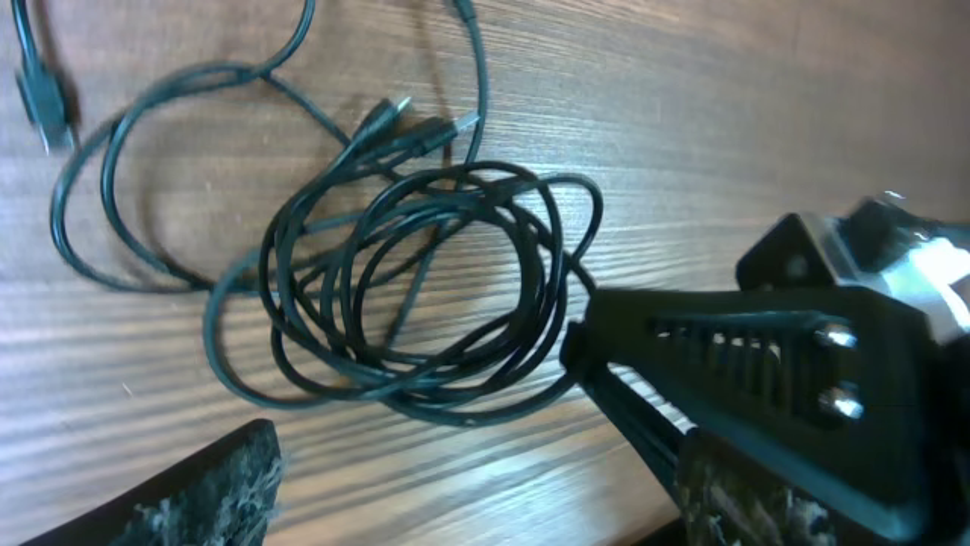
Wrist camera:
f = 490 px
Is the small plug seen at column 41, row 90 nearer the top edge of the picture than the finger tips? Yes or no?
Yes
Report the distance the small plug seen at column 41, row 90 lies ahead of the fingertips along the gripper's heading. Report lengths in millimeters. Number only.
94
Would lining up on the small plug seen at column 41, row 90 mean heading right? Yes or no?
No
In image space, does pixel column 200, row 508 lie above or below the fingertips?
Below
